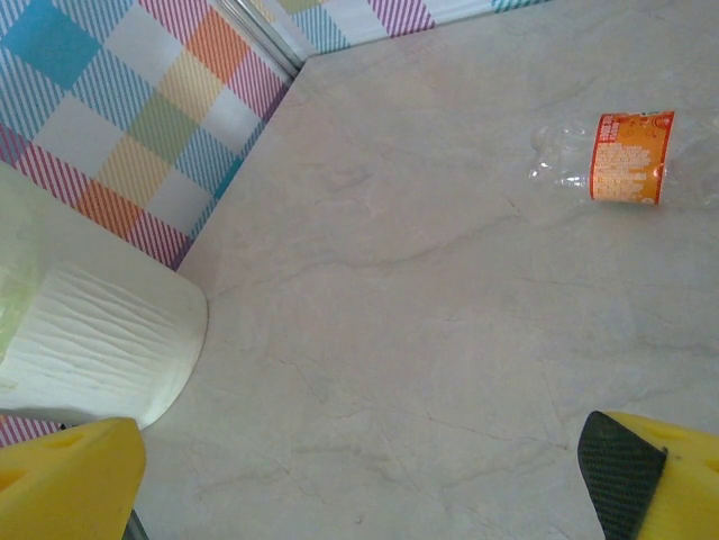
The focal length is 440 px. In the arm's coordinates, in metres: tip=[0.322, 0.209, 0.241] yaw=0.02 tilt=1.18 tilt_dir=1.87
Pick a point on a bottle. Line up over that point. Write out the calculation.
Bottle: pixel (647, 158)
Where the gripper would land: (590, 533)
Offset right in the picture ≈ 0.103 m
Offset up in the picture ≈ 0.194 m
Picture right, in the arm's axes = (cos(yaw), sin(yaw)) = (cos(0.02), sin(0.02)) = (1.000, 0.020)
Picture up, in the arm's axes = (-sin(yaw), cos(yaw)) = (-0.020, 1.000)
Move = offset right * picture right + offset up * picture up = 0.103 * (1.000, 0.020) + 0.194 * (-0.020, 1.000) = (0.099, 0.196) m
New position = tip + move = (0.322, 0.209) + (0.099, 0.196) = (0.421, 0.405) m
Distance to move = sqrt(0.099^2 + 0.196^2) = 0.220 m
Lined up already (within 0.02 m)? 0.220 >= 0.02, so no
